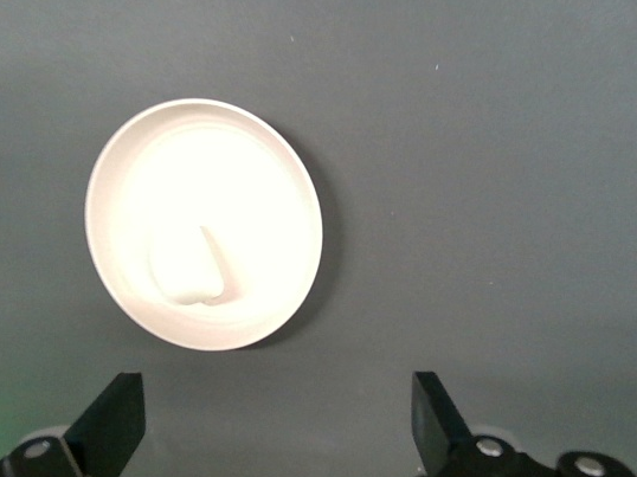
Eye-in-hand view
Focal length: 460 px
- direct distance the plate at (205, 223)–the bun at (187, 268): 4.2 centimetres
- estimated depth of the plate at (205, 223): 37.1 centimetres
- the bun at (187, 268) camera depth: 35.0 centimetres
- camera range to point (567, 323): 34.2 centimetres
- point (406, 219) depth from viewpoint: 34.8 centimetres
